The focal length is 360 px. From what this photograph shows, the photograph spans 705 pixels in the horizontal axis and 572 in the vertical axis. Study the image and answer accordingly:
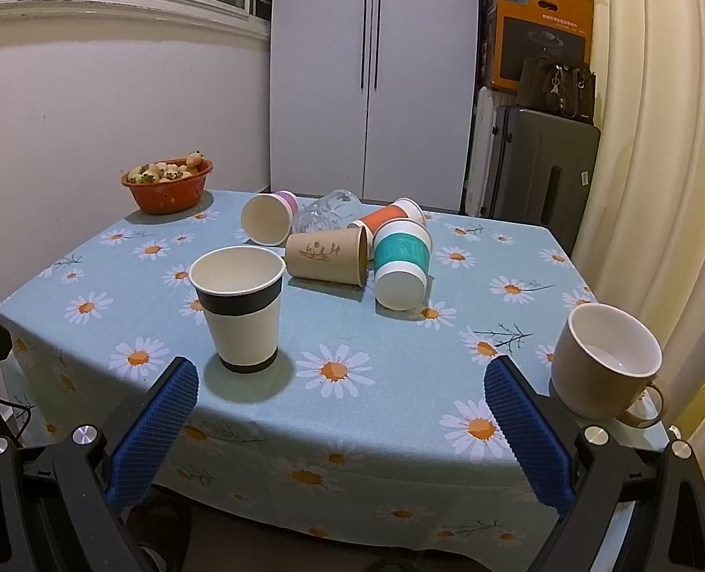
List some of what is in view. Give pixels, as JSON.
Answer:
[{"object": "beige mug", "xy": [606, 363]}, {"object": "curtain", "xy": [693, 168]}, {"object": "clear glass", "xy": [323, 215]}, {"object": "black band", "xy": [243, 306]}]

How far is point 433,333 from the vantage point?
13.91 inches

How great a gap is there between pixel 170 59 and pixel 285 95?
30.99 inches

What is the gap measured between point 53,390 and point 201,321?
0.803ft

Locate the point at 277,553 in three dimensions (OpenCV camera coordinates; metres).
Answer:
(-0.119, 0.454, 0.469)

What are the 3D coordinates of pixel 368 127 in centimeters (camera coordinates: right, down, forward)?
(8.4, -76.5, 160.6)

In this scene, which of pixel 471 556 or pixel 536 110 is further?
pixel 536 110

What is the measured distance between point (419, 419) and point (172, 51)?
121.4 centimetres

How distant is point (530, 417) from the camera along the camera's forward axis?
81 millimetres

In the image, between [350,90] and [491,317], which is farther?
[350,90]

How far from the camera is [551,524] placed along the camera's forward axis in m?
0.251

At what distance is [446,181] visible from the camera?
168.0 centimetres

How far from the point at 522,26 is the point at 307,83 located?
3.418 feet

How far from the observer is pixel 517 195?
116.9 centimetres

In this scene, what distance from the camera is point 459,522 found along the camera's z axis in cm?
27.9

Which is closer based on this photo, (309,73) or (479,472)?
(479,472)

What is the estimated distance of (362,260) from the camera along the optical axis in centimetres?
39.8

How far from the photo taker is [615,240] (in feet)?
3.095
